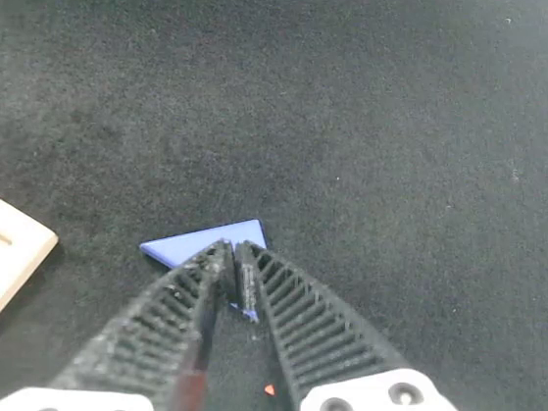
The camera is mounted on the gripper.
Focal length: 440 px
**Is pixel (321, 311) less than 200mm away from where the picture was taken?**
yes

**How far is pixel (58, 58) from me, looking through this camera?**
about 200mm

**Judging by depth only, is pixel (294, 307) nearer to the viewer than pixel (424, 399)?**
no

**is the camera less than 180mm away from pixel (440, 61)**
no

**Pixel (58, 58) to pixel (272, 212), how far?**
about 119mm

**Estimate how far from the lens pixel (272, 212) is.**
about 196mm

**Work out how far pixel (441, 235) is from the camera's viewpoint.**
about 211mm

